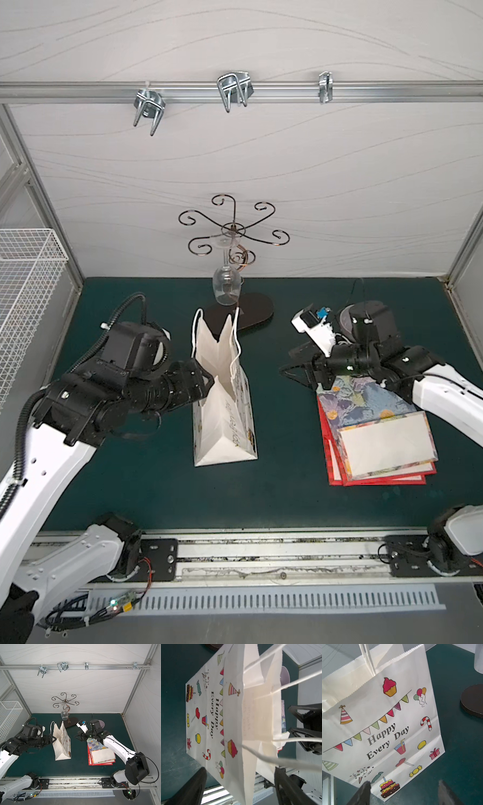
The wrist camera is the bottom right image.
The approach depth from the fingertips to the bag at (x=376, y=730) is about 0.095 metres.
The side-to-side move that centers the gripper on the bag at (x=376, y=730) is 0.043 metres to the left.
